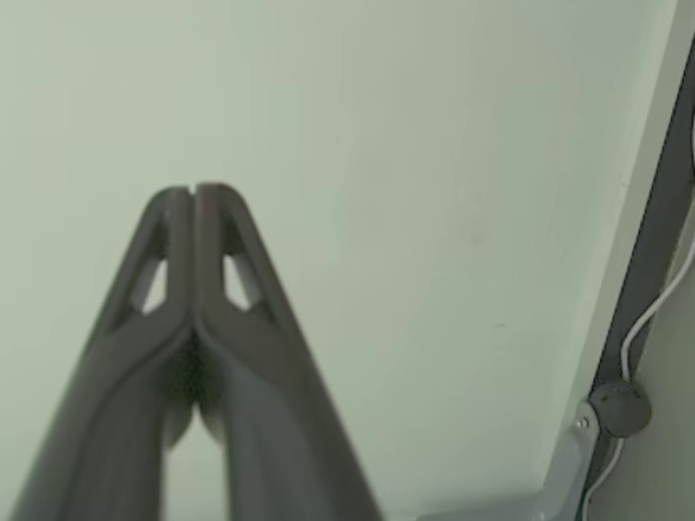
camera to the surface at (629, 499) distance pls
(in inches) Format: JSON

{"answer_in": 33.1}

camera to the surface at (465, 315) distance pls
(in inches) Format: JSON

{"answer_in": 33.5}

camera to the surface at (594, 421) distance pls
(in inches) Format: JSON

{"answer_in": 34.2}

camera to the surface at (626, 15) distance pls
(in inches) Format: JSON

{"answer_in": 26.5}

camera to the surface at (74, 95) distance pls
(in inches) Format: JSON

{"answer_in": 23.2}

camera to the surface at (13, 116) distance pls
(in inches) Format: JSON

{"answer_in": 23.1}

